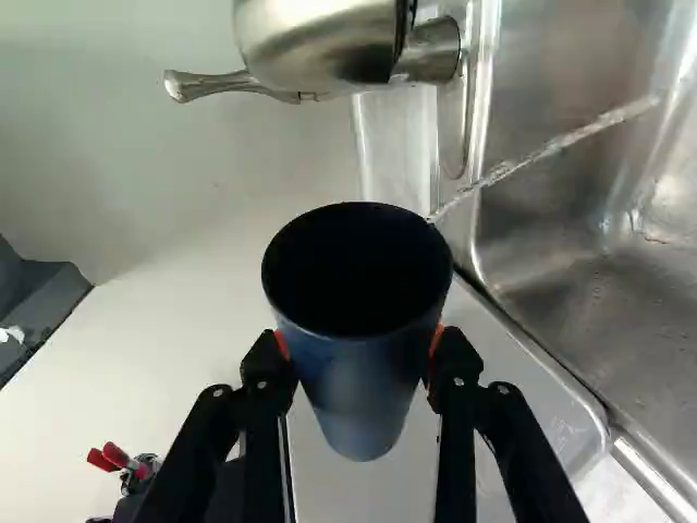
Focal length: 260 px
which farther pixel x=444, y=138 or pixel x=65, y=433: pixel x=65, y=433
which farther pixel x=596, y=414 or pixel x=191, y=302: pixel x=191, y=302
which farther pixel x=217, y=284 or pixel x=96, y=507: pixel x=96, y=507
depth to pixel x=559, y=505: 3 in
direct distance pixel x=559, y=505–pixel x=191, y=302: 20 in
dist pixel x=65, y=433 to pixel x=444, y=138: 34 in
